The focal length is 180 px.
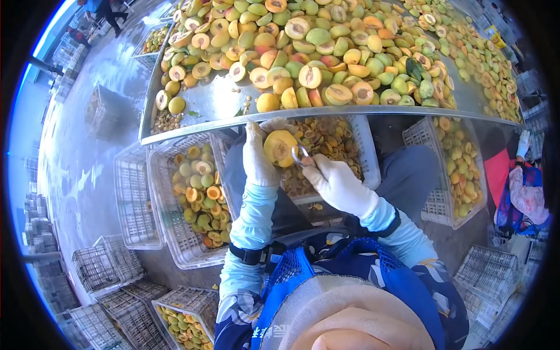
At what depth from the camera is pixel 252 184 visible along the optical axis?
0.969ft

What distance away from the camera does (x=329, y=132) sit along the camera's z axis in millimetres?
679

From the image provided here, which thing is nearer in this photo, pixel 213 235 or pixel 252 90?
pixel 252 90

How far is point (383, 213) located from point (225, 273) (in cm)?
31.8

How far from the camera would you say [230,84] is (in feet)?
1.57

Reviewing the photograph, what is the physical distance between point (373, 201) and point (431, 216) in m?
0.68

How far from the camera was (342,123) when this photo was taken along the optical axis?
27.27 inches

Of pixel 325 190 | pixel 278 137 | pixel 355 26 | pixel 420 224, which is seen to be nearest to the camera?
pixel 325 190

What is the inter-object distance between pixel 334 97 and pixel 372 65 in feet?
0.55

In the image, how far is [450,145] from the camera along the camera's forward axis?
1.675 feet

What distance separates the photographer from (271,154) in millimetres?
300

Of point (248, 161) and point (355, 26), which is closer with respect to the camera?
point (248, 161)

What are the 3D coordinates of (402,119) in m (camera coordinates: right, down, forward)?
(0.634, -0.256, 0.773)

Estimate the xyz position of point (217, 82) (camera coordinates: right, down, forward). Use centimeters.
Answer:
(-20.5, -26.9, 48.8)

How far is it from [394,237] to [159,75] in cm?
86.0

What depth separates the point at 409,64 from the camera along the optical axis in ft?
1.19

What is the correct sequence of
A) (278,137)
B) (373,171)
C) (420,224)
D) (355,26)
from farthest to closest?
1. (420,224)
2. (373,171)
3. (355,26)
4. (278,137)

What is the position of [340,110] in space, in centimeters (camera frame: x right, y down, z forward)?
(13.7, -13.6, 39.8)

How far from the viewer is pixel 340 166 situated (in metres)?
0.27

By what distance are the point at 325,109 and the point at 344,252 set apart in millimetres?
319

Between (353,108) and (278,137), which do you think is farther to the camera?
(353,108)

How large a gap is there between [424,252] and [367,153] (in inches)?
16.00

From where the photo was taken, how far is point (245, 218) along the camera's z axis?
31.0cm
